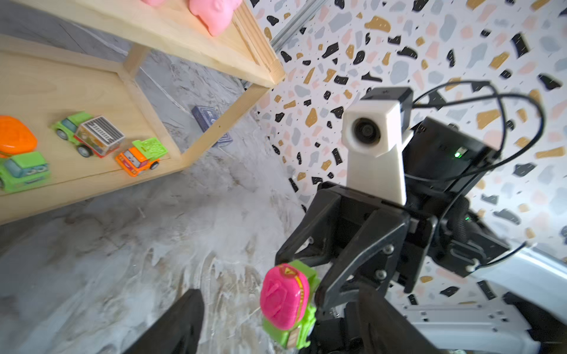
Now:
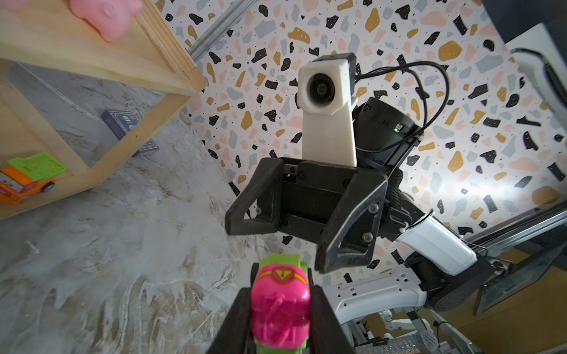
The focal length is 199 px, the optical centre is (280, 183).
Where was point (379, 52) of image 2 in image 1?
[484, 34]
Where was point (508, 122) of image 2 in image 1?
out of view
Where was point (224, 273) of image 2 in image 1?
hidden
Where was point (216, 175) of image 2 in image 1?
[278, 170]
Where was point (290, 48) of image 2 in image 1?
[365, 39]
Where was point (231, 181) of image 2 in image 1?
[291, 177]
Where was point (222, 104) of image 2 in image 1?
[289, 101]
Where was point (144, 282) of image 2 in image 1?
[213, 258]
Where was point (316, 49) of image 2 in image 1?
[397, 37]
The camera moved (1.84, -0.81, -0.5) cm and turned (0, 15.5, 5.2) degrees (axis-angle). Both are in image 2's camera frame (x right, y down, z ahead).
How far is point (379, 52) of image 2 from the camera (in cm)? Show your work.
Same point in image 1: (484, 34)
Lens distortion: small, but non-square pixels can throw off triangulation
Estimated depth ≈ 62.6 cm
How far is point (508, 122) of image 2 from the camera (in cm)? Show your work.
Same point in image 1: out of view, so can't triangulate
Estimated depth ≈ 60.5 cm
